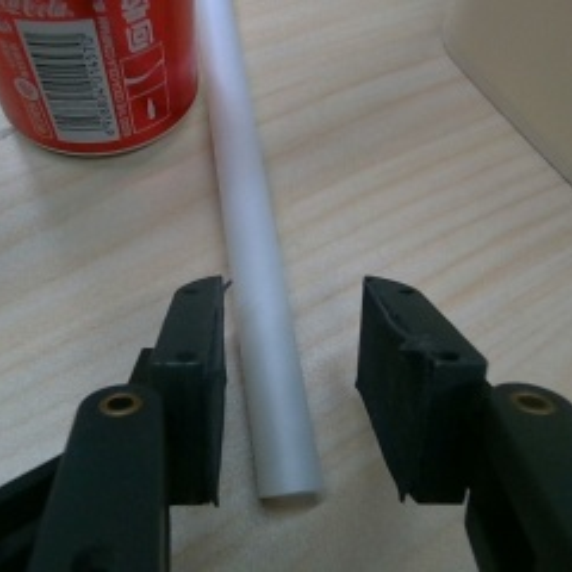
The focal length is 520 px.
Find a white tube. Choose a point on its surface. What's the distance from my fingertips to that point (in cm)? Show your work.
Where the fingertips would meet: at (302, 316), depth ~ 11.2 cm
White tube: at (256, 260), depth ~ 12.3 cm
Forward = object depth - fingertip depth = 12.3 - 11.2 = 1.1 cm
Right of the fingertips ~ -1.0 cm
Down from the fingertips ~ -1.2 cm
Straight-line distance = sqrt(forward**2 + right**2 + down**2) = sqrt(1.1**2 + (-1.0)**2 + (-1.2)**2) = 1.9 cm
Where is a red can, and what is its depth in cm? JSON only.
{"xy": [77, 72], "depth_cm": 11.4}
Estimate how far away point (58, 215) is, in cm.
13.2
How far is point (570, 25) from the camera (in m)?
0.129
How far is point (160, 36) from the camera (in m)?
0.117
